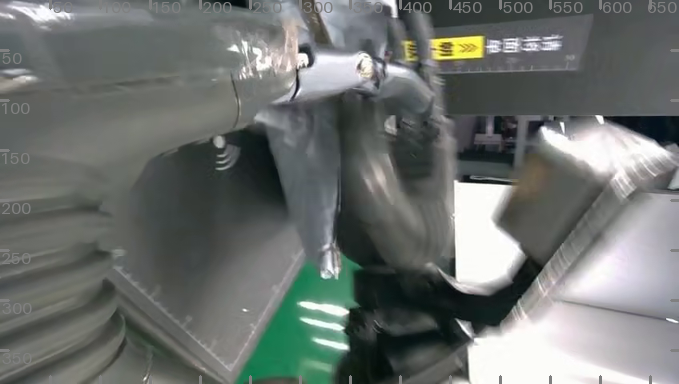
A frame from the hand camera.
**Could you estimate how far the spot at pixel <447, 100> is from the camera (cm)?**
35.3 centimetres

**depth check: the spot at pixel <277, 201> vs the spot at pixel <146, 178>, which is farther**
the spot at pixel <277, 201>

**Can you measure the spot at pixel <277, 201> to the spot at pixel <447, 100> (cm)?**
20.8 centimetres

